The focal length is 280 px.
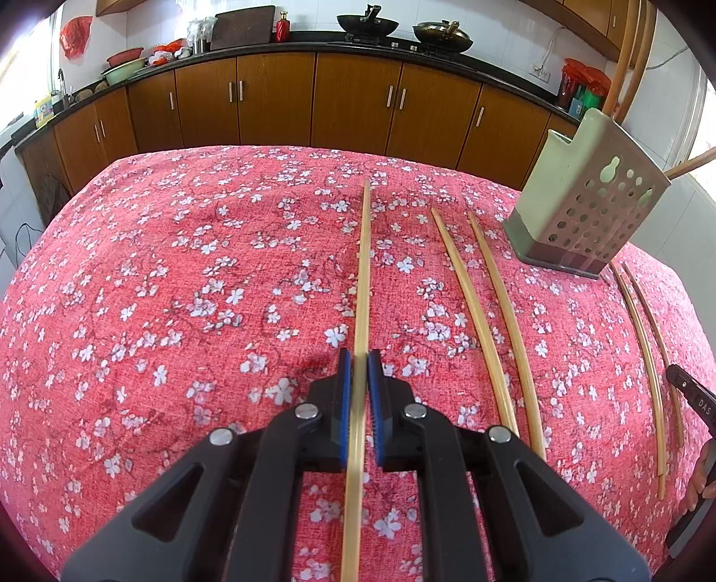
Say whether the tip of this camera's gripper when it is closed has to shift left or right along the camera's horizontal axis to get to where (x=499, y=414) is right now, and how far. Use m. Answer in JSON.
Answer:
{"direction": "right", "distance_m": 0.075}

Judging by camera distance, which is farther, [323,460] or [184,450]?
[184,450]

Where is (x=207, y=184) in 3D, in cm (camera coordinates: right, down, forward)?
(-13.8, -10.0, 21.4)

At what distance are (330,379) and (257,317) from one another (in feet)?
0.214

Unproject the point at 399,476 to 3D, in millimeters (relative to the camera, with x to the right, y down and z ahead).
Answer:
(19, 80, 99)

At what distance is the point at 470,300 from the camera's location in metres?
0.163

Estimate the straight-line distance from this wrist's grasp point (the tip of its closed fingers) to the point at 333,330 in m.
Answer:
0.022

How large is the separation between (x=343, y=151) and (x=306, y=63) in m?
1.090

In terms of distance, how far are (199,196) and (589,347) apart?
34.3cm

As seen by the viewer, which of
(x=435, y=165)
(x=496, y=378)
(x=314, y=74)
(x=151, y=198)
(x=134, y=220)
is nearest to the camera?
(x=496, y=378)

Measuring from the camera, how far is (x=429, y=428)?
6.6cm

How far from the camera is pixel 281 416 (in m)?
0.071

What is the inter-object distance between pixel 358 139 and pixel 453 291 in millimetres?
1291

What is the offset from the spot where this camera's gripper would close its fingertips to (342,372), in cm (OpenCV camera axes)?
(-0.5, -0.6, -3.3)

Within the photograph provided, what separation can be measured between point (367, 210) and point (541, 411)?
186 millimetres

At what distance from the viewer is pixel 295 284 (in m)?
0.156

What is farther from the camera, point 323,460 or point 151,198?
point 151,198

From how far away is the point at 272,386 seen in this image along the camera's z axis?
0.384 feet

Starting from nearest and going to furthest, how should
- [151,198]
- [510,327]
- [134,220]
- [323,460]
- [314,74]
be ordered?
[323,460] → [510,327] → [134,220] → [151,198] → [314,74]

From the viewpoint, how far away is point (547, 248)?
0.194 metres

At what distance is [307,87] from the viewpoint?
100.3 centimetres

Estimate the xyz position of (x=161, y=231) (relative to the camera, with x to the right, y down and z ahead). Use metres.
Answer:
(-0.151, -0.047, 0.170)

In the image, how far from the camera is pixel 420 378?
130mm

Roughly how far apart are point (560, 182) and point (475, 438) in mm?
192

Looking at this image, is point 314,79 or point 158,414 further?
point 314,79

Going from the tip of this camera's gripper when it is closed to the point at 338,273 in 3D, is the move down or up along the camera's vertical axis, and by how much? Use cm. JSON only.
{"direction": "up", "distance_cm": 4.6}

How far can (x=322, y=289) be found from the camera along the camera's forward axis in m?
0.157
